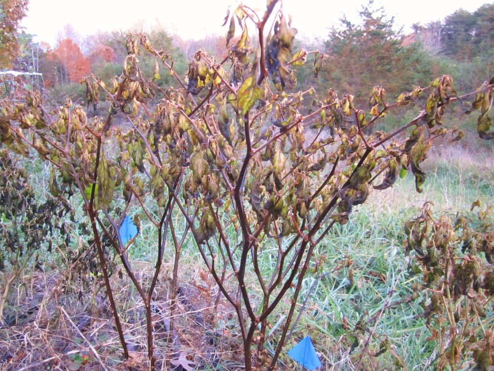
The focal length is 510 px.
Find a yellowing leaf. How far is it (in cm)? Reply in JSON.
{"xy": [104, 184], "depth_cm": 107.9}
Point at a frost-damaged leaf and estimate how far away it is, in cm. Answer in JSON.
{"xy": [416, 162], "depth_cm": 97.9}
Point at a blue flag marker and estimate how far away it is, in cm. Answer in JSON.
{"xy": [128, 230], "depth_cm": 150.7}
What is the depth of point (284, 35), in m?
0.81
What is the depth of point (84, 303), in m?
1.68
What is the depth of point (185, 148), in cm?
113.6
